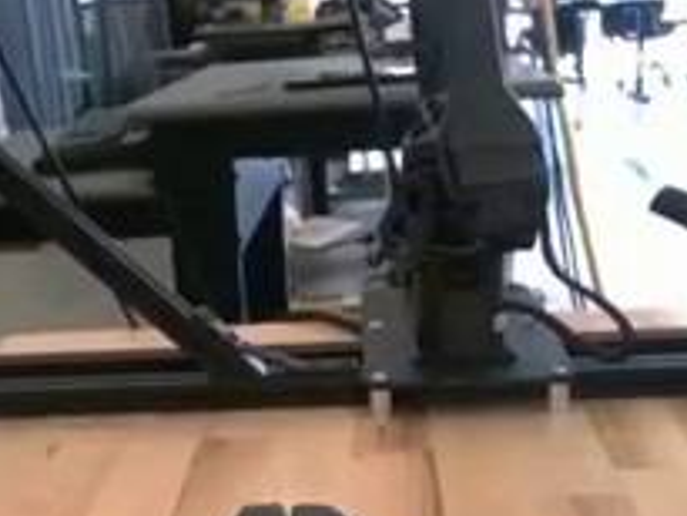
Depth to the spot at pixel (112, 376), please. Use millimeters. 726 mm
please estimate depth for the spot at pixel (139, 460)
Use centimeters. 61.9 cm
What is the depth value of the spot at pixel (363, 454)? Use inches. 24.3 in
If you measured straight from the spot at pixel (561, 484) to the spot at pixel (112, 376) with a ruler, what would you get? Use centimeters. 31.3 cm
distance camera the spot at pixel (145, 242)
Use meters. 1.214 m
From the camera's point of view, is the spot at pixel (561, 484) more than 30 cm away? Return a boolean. True
